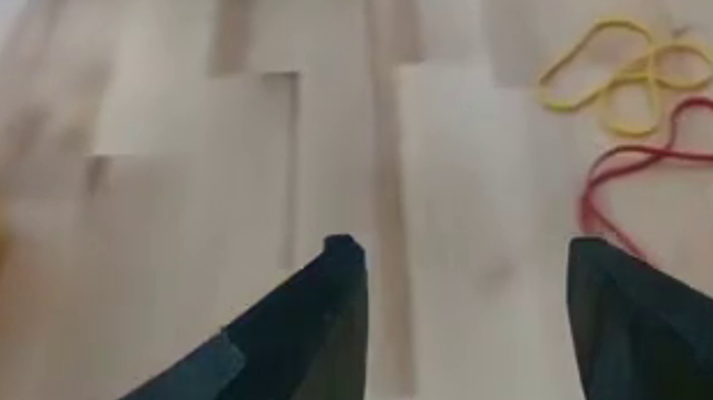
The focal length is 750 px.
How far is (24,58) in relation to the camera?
35.8 centimetres

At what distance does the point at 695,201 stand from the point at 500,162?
0.078 m

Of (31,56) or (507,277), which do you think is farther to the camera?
(31,56)

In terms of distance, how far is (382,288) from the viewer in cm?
27.4

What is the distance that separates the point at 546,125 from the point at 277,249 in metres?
0.124

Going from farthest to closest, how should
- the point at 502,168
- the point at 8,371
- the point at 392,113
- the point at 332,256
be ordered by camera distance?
the point at 392,113
the point at 502,168
the point at 8,371
the point at 332,256

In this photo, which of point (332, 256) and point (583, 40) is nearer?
point (332, 256)

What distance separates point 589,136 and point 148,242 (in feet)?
0.600

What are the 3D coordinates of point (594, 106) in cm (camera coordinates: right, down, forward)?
(10.3, -4.0, 31.5)

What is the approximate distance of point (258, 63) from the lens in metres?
0.346

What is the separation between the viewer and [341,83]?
0.334 m

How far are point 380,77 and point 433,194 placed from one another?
0.068 m

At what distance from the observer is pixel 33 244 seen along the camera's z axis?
296 millimetres

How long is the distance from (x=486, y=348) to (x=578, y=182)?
3.18 inches

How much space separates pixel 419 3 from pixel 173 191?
15.1cm

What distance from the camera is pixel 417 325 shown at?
26.5cm

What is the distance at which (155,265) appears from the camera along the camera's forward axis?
28.8 cm

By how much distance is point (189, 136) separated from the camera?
32.2cm

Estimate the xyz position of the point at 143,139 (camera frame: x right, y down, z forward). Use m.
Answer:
(-0.090, -0.027, 0.323)

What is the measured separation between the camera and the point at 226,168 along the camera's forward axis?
0.311 meters

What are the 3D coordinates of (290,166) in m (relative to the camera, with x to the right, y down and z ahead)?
(-0.027, -0.014, 0.309)

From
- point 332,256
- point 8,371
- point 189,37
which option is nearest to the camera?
point 332,256

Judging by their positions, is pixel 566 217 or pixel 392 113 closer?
pixel 566 217
